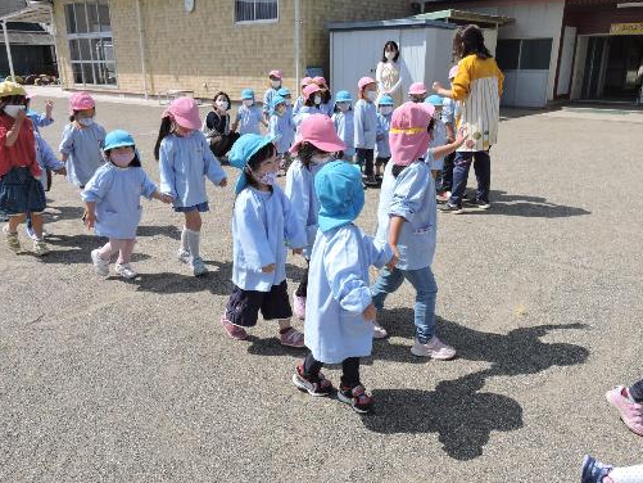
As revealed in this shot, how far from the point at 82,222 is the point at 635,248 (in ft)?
19.8

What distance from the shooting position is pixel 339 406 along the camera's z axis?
3121mm

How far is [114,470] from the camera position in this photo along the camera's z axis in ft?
8.60

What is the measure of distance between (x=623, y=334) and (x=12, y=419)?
3.88 m

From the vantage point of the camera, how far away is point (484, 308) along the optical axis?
4275mm

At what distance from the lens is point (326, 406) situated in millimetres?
3123

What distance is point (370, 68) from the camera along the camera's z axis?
573 inches

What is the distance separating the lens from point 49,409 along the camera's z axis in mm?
3090

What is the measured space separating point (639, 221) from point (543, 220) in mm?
1044

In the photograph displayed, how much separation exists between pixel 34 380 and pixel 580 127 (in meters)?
13.5

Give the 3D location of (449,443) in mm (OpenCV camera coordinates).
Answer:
(648, 1022, 2800)

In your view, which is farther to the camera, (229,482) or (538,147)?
(538,147)

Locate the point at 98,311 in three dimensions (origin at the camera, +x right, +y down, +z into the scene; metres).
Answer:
(-1.73, 0.54, 4.29)

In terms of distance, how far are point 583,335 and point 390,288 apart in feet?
4.50

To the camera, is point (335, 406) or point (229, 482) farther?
point (335, 406)

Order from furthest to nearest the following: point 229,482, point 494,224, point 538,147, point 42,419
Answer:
point 538,147 → point 494,224 → point 42,419 → point 229,482

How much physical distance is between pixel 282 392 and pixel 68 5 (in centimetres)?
2397

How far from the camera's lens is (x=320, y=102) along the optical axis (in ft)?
25.4

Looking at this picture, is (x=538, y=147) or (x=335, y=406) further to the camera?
(x=538, y=147)

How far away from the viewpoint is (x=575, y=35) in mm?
18536

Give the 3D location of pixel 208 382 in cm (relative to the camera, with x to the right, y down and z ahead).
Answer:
(-68, 85, 335)

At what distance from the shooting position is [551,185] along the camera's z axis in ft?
26.2

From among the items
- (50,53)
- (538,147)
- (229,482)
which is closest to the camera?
(229,482)
